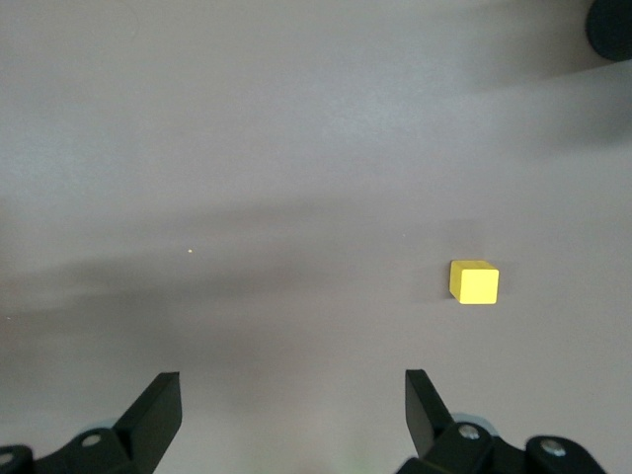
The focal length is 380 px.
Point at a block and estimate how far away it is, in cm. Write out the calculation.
Pixel: (475, 282)
Edge pixels: (449, 282), (498, 282)
Span in the image = 498 − 449 = 49 px
Real span ≈ 6.3 cm
Distance from the camera = focal length × real span ÷ span in the image = 380 × 6.3 ÷ 49 = 48.9 cm
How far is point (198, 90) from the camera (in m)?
0.512
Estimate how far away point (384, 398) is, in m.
0.609
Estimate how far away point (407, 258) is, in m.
0.557
